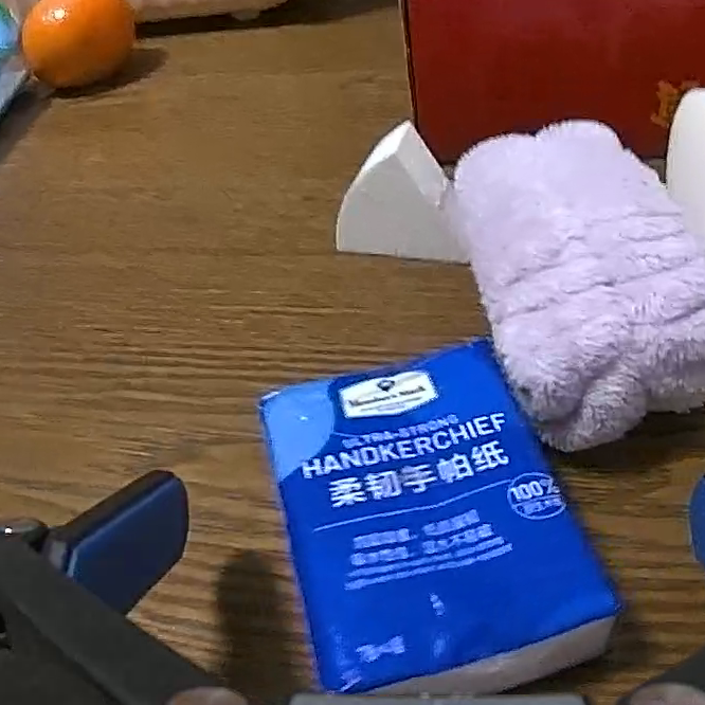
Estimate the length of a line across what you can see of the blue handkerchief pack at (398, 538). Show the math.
Real size ≈ 5.2 cm
Edge pixels: (292, 564), (567, 497)
Size in pixels = √((567 - 292)² + (564 - 497)²) = 283 px
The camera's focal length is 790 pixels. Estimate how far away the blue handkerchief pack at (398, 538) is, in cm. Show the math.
Depth = focal length × real size / size in pixels = 790 × 5.2 / 283 = 14.5 cm
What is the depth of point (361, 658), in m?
0.12
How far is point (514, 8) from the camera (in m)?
0.25
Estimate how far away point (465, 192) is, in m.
0.21
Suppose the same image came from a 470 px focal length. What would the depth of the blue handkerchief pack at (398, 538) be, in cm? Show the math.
Depth = focal length × real size / size in pixels = 470 × 5.2 / 283 = 8.6 cm
